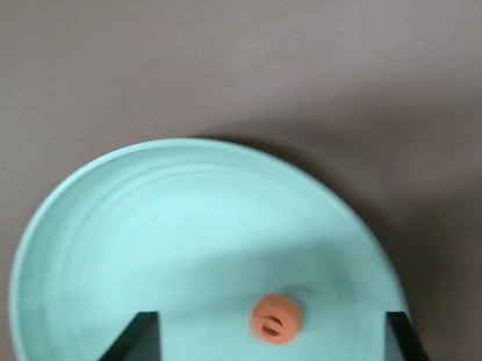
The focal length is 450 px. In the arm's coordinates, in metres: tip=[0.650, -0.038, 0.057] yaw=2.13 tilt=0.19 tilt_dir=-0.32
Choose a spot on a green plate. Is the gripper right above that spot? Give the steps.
Green plate: pixel (185, 228)
Where the gripper would land: (297, 260)
Offset right in the image ≈ -0.057 m
Offset up in the image ≈ 0.014 m
Image right, in the arm's axes = (cos(yaw), sin(yaw)) = (cos(2.13), sin(2.13)) = (-0.531, 0.848)
Image up, in the arm's axes = (-sin(yaw), cos(yaw)) = (-0.848, -0.531)
Move = offset right · image right + offset up · image up = -0.057 · (-0.531, 0.848) + 0.014 · (-0.848, -0.531) = (0.018, -0.056) m
Target = tip + move = (0.650, -0.038) + (0.018, -0.056) = (0.668, -0.094) m
Distance to move = √(0.018² + (-0.056)²) = 0.059 m
Lined up (within 0.02 m)? 0.059 ≥ 0.02, so no
